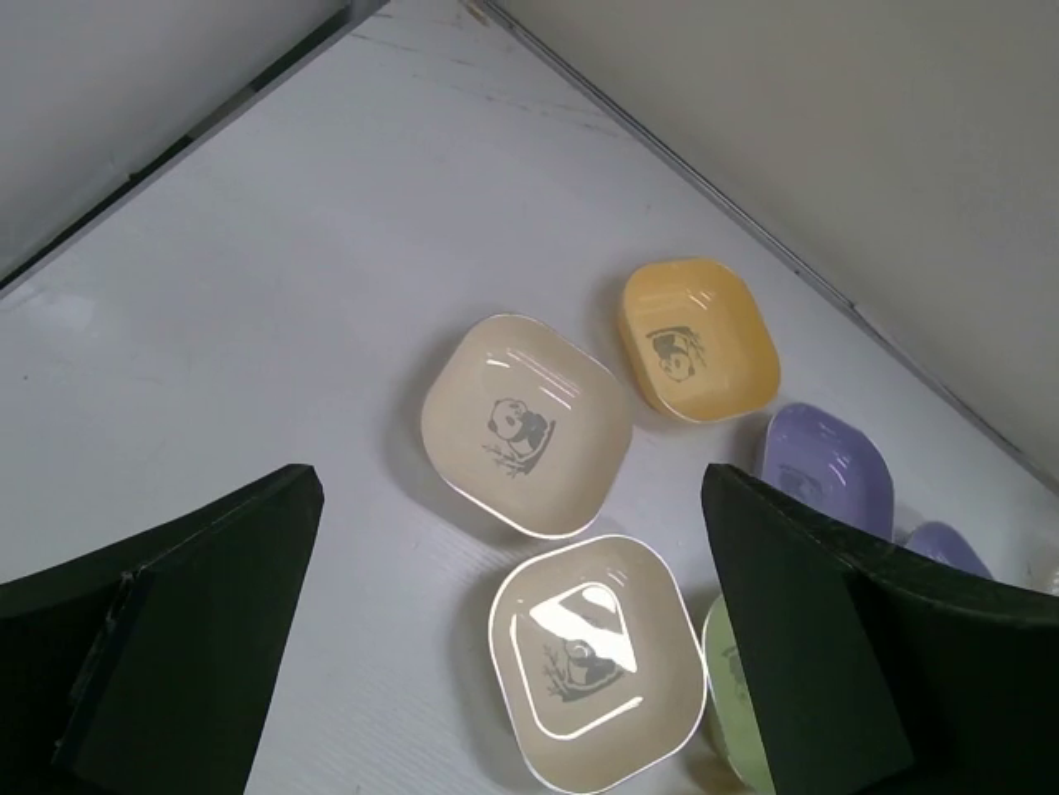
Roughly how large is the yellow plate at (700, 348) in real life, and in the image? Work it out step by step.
Real span ≈ 13.9 cm
Edges: (669, 262), (725, 417)
Span in pixels = √((725 - 669)² + (417 - 262)²) = 165 px
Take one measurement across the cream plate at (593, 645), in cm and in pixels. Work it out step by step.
Real span ≈ 13.5 cm
Edges: (504, 695), (693, 632)
Span in pixels = √((693 - 504)² + (695 - 632)²) = 199 px
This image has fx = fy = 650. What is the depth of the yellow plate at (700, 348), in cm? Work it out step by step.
Distance = focal length · real span / span in pixels = 650 · 13.9 / 165 = 54.8 cm
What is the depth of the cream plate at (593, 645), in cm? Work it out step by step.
Distance = focal length · real span / span in pixels = 650 · 13.5 / 199 = 44.1 cm
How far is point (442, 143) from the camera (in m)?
0.531
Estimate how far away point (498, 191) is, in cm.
53.7
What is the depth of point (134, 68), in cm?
42.1
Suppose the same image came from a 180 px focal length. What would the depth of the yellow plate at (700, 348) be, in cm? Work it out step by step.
Distance = focal length · real span / span in pixels = 180 · 13.9 / 165 = 15.2 cm
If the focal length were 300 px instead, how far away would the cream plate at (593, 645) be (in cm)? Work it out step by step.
Distance = focal length · real span / span in pixels = 300 · 13.5 / 199 = 20.4 cm
